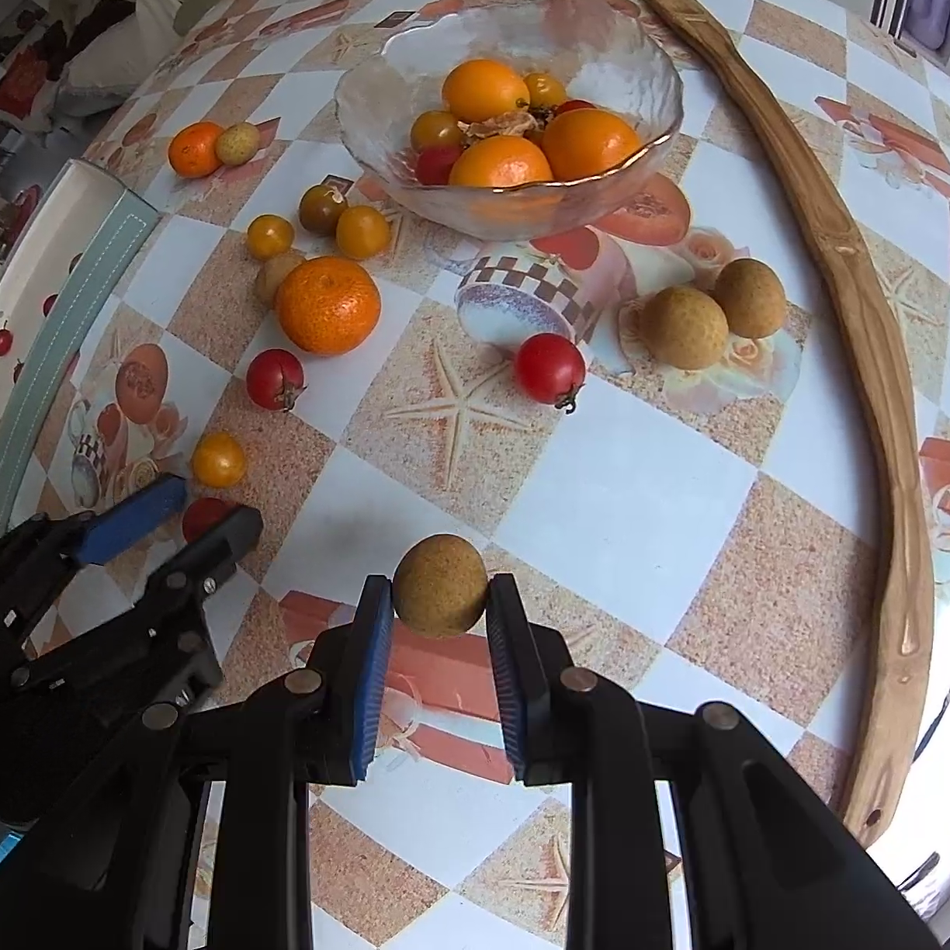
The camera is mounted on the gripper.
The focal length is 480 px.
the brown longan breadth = 2.2 centimetres
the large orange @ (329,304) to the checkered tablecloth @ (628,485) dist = 11.1 centimetres
